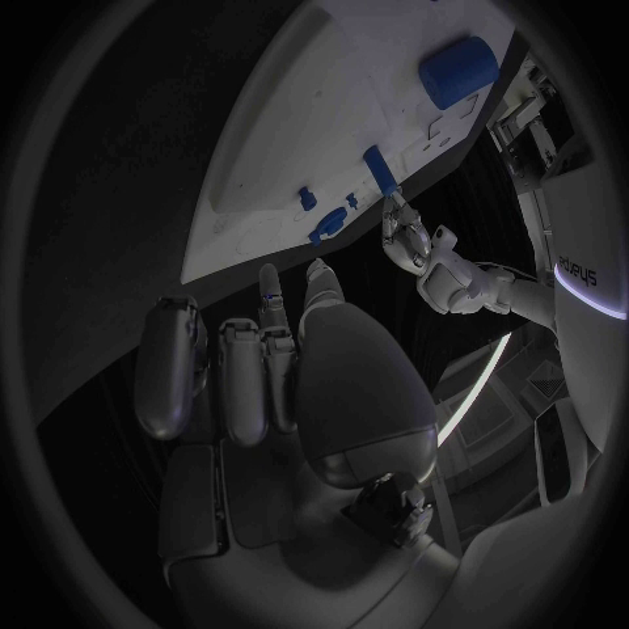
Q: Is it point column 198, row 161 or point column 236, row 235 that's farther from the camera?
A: Looks like point column 236, row 235.
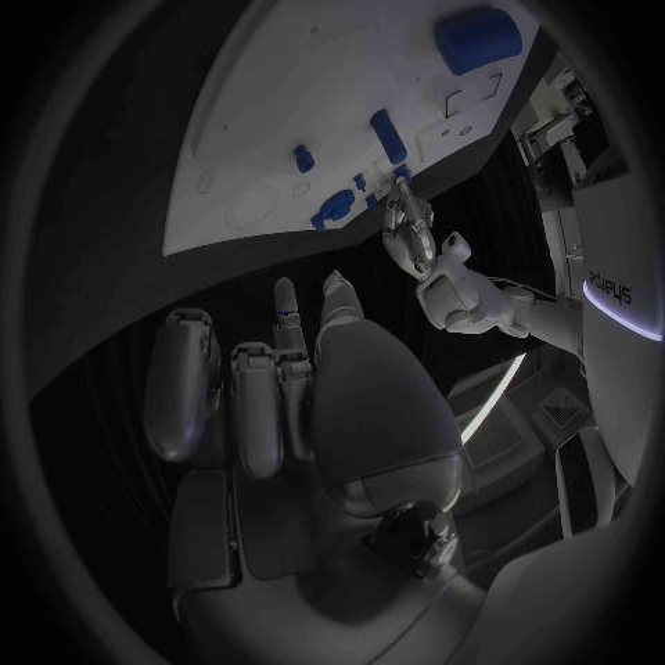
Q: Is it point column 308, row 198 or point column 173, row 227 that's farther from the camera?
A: Looks like point column 308, row 198.
